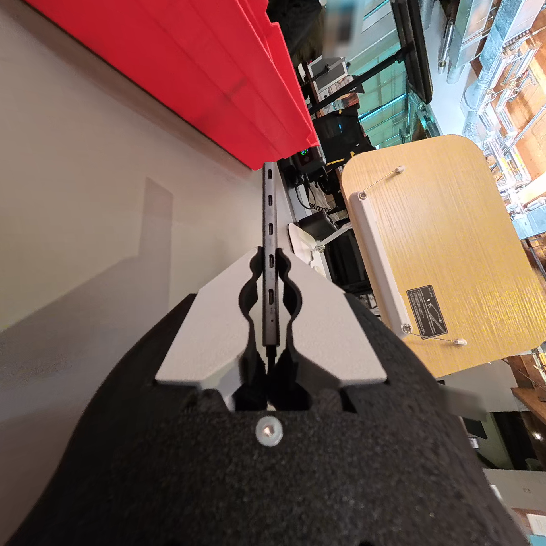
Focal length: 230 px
Estimate depth: the spot at pixel (x=430, y=366). (Unit: mm)
312

Say the depth of the spot at pixel (x=432, y=188). (Unit: mm)
352

Tell me the distance between the spot at pixel (x=301, y=359) and the spot at pixel (x=176, y=63). (Unit: mm)
236

